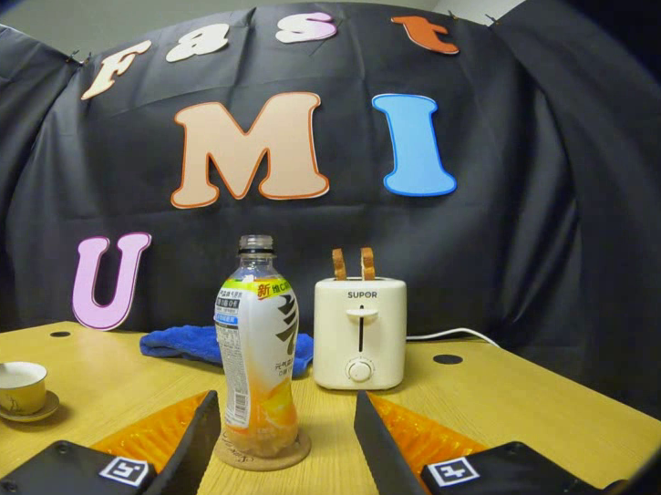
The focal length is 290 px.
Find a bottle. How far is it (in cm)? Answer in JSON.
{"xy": [258, 319], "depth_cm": 19.2}
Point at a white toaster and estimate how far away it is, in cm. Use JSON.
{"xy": [359, 305], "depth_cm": 36.1}
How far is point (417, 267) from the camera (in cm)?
59.2
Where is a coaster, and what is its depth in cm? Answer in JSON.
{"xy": [290, 456], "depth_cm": 21.7}
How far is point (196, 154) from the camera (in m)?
0.687
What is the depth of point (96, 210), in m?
0.755
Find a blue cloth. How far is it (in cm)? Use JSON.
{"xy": [189, 340], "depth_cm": 48.4}
